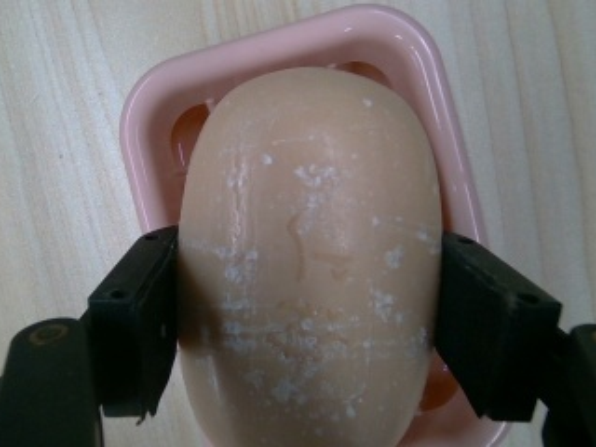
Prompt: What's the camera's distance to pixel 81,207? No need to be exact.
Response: The depth is 5 in.

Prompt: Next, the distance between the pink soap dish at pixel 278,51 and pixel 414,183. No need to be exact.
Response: It comes to 2 in.

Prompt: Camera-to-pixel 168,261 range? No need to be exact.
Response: It's about 3 in away.

